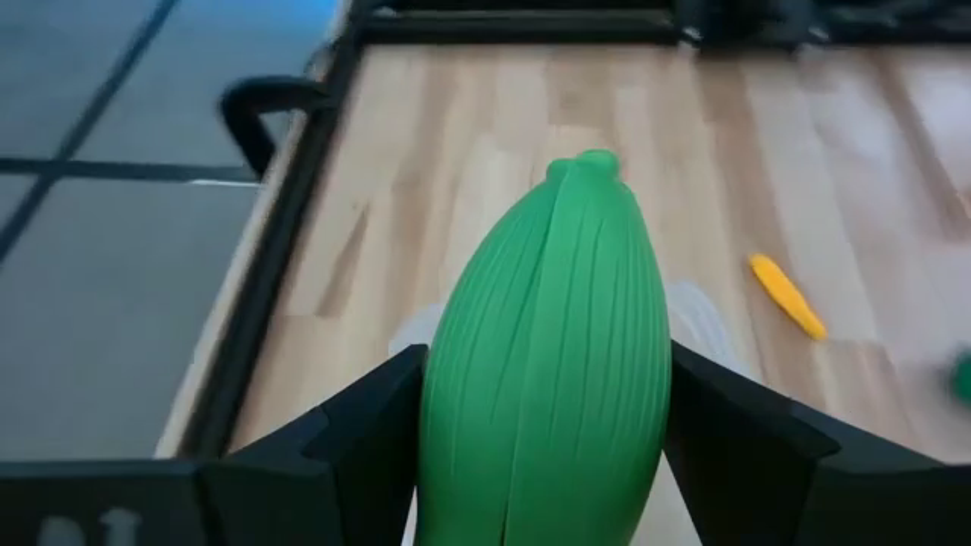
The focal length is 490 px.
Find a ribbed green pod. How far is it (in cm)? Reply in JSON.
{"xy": [549, 364], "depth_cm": 7.4}
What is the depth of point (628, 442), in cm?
7.7
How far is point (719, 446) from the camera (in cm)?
7.6
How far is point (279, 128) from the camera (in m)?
0.435
